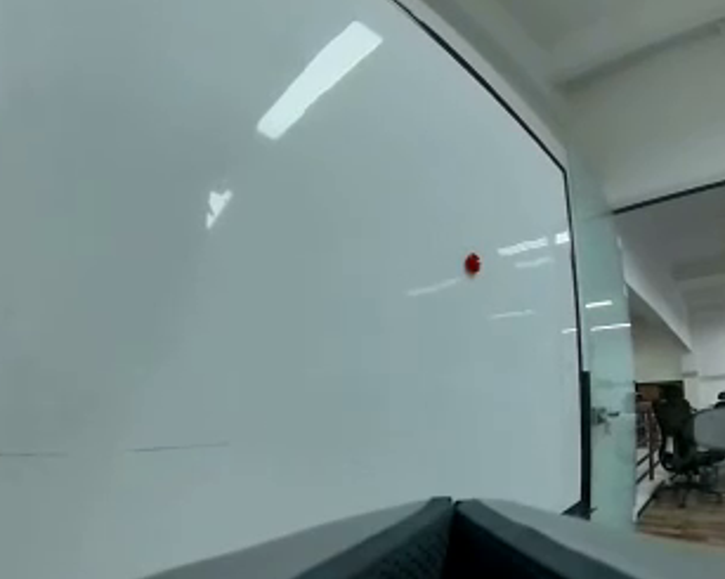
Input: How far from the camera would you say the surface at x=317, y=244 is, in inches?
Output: 14.6 in
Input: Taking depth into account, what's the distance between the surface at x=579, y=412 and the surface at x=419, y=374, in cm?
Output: 53.5 cm
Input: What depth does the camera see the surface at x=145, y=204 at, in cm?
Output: 28.2 cm
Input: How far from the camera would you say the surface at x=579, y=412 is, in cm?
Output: 68.6 cm
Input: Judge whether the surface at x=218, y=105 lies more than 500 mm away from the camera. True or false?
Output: False
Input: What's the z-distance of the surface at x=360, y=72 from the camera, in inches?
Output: 17.9 in
